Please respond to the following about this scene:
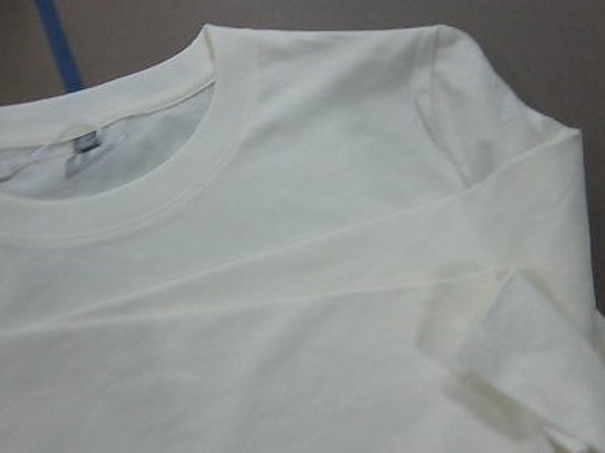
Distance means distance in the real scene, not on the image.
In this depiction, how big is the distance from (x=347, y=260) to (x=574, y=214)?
0.12 metres

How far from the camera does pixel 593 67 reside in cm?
42.4

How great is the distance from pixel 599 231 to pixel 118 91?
0.28m

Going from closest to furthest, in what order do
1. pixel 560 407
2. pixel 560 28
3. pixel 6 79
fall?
pixel 560 407, pixel 6 79, pixel 560 28

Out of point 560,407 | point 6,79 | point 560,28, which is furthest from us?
point 560,28

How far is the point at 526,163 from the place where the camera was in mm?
375

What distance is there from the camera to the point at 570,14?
43.6 centimetres

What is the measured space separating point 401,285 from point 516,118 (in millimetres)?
115

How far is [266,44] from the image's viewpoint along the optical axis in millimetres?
414

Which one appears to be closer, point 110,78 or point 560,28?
point 110,78

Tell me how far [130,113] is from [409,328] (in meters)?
0.19

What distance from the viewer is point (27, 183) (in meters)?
0.38

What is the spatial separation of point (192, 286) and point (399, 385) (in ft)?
0.37

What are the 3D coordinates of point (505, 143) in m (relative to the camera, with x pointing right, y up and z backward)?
(0.112, 0.046, -0.390)

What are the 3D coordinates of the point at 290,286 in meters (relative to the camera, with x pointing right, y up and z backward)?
(-0.006, -0.030, -0.369)

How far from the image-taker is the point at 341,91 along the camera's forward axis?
0.41 metres

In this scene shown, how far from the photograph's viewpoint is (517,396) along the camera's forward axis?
1.154ft

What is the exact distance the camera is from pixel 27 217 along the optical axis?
1.225 ft

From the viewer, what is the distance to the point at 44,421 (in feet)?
1.12

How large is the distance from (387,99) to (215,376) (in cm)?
17.9

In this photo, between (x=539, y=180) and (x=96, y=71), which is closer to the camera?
(x=539, y=180)

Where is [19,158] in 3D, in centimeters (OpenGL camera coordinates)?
(-14.9, 3.6, -38.3)

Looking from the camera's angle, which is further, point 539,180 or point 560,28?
point 560,28
